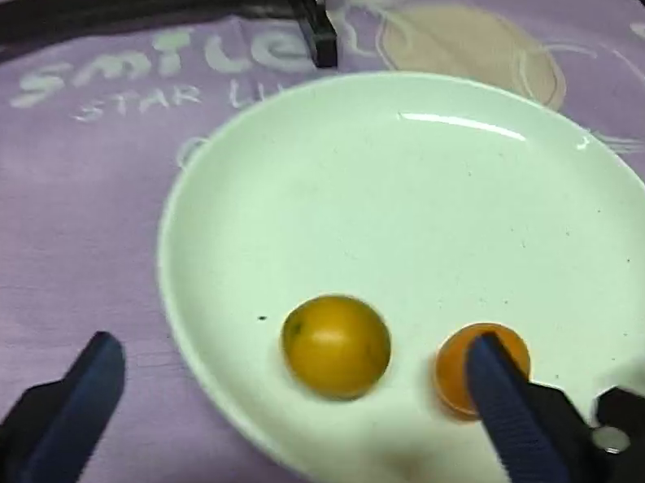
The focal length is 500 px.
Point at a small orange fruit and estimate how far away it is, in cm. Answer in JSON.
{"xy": [335, 340], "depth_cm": 16.4}
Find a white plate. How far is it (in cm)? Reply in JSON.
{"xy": [453, 204], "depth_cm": 26.0}
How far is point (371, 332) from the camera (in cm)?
16.8
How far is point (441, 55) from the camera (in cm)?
37.1
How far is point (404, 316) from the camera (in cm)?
21.2
